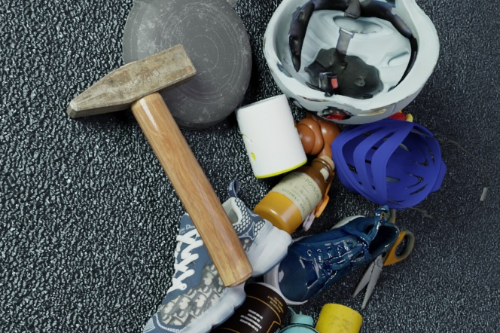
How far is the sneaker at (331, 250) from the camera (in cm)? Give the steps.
Edges: (266, 283), (387, 208)
Physical span across the view: about 22.8 cm
Span in pixels = sqrt((387 - 266)^2 + (283 - 208)^2) = 142 px
Focal length: about 690 px
Distance = focal length * physical span / span in pixels = 690 * 22.8 / 142 = 110.8 cm
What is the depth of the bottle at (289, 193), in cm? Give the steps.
Edges: (331, 158), (269, 222)
Physical span across the view: about 13.6 cm
Span in pixels = sqrt((331 - 269)^2 + (222 - 158)^2) = 89 px
Distance = focal length * physical span / span in pixels = 690 * 13.6 / 89 = 105.4 cm
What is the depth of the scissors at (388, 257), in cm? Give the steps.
Edges: (393, 210), (354, 297)
Physical span across the view: about 17.8 cm
Span in pixels = sqrt((393 - 354)^2 + (297 - 210)^2) = 95 px
Distance = focal length * physical span / span in pixels = 690 * 17.8 / 95 = 129.3 cm
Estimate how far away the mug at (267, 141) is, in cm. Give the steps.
Edges: (258, 100), (282, 174)
Physical span across the view: about 11.5 cm
Span in pixels = sqrt((282 - 258)^2 + (174 - 100)^2) = 78 px
Distance = focal length * physical span / span in pixels = 690 * 11.5 / 78 = 101.7 cm
